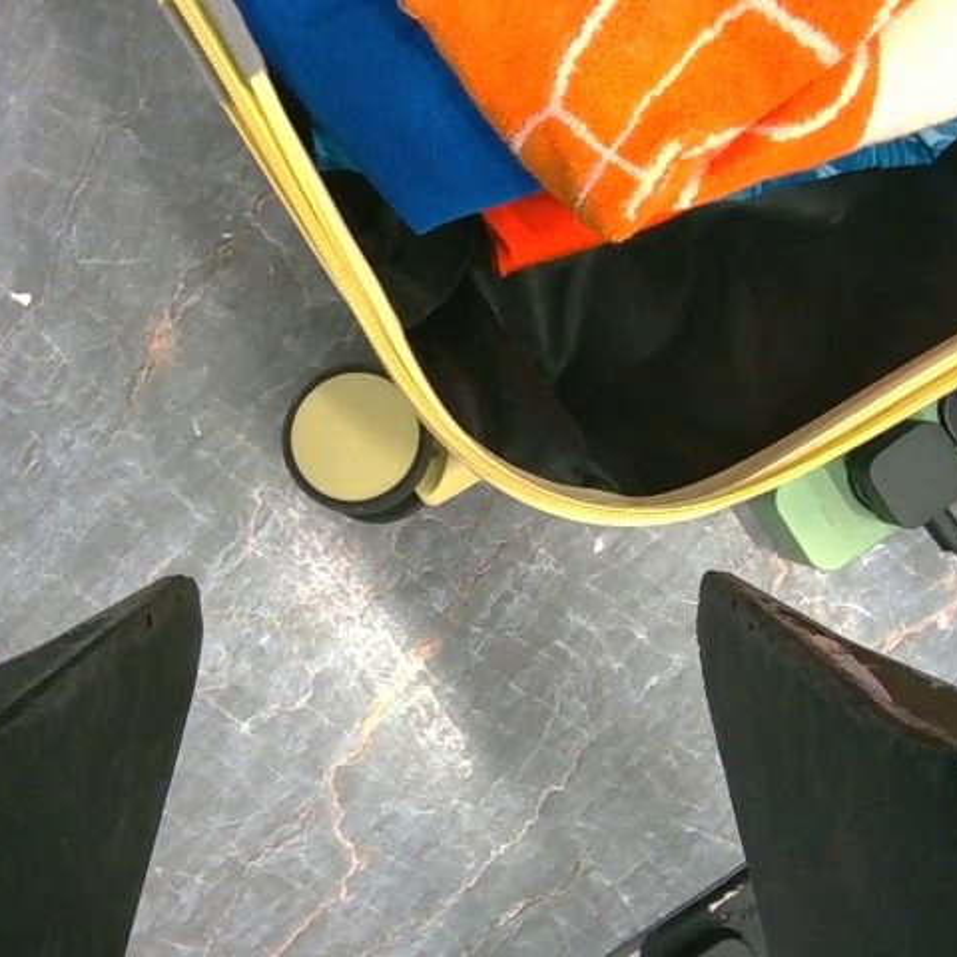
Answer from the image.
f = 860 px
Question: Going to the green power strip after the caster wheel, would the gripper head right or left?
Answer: right

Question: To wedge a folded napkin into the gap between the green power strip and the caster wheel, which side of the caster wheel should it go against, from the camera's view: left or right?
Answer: right

